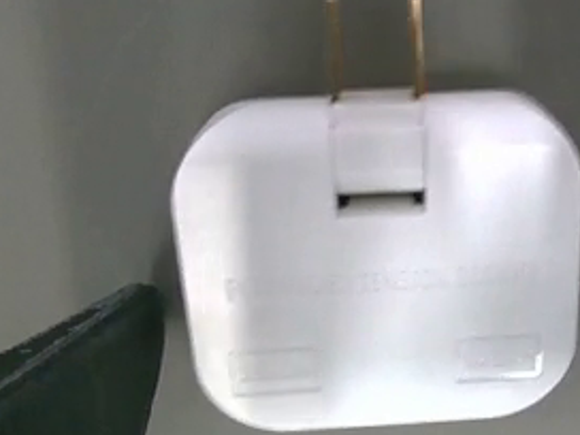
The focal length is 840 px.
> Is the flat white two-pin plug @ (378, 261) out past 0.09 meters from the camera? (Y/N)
Y.
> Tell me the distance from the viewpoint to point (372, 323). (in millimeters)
Approx. 139 millimeters.
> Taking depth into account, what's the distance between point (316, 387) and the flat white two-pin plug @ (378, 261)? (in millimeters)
Approx. 26 millimeters.
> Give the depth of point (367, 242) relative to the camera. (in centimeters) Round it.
Approx. 13 centimeters.
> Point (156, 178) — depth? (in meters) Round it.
Approx. 0.15 meters.
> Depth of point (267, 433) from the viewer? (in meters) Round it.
Approx. 0.17 meters.
